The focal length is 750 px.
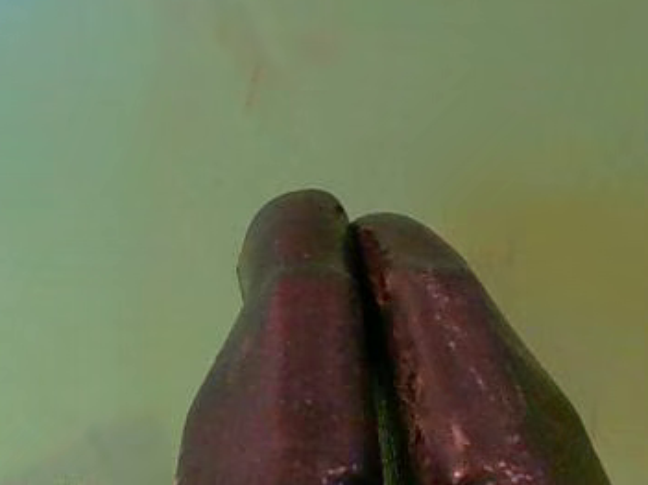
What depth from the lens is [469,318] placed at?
0.070 meters

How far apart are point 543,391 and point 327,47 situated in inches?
3.99

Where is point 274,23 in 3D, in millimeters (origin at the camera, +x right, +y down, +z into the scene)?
(-10, -45, 150)

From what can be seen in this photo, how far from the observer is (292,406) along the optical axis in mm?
61

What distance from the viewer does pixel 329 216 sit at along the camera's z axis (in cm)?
8.9

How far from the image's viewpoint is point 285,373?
0.207 feet

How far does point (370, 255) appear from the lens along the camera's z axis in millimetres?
81

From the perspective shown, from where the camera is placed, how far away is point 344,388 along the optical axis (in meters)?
0.063

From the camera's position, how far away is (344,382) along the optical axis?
0.209 feet

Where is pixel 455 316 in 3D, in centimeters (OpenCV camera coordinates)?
(1.2, 0.7, 6.9)

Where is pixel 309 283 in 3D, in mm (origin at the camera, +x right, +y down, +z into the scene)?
(-1, 4, 73)

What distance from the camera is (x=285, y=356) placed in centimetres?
6.5

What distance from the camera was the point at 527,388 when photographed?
6.6cm
